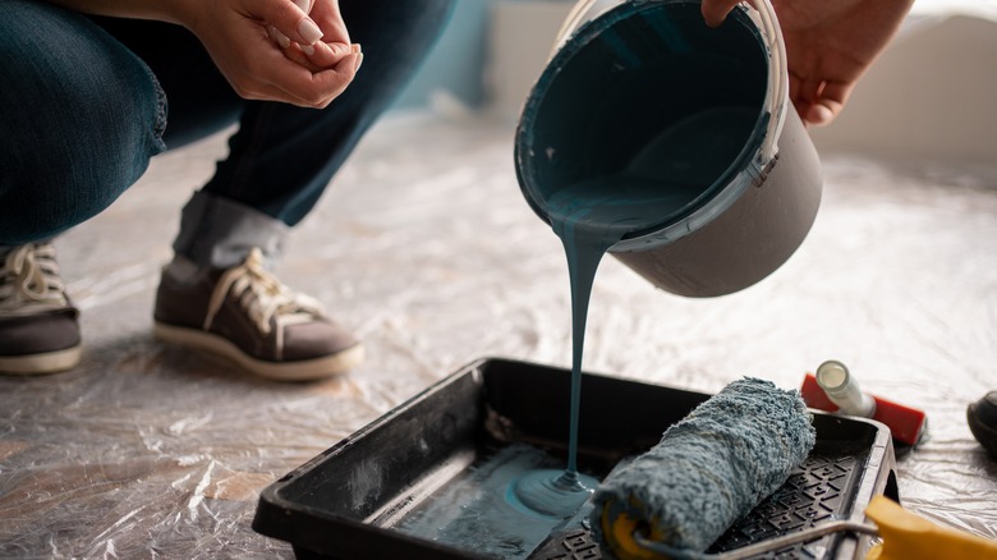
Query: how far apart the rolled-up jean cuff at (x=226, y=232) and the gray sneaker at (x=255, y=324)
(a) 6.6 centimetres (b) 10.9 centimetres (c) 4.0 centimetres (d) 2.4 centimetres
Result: (b)
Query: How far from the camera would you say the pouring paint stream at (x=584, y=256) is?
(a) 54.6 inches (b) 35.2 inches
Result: (a)
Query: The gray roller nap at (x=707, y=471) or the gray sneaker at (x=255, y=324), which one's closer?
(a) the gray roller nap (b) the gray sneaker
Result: (a)
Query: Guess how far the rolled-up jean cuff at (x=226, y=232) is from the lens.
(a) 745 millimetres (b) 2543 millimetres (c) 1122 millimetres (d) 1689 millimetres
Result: (d)
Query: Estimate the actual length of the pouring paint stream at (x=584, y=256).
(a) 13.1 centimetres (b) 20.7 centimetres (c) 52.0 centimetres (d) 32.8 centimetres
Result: (d)
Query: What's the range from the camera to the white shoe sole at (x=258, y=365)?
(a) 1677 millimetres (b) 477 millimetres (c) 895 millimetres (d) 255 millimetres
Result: (a)
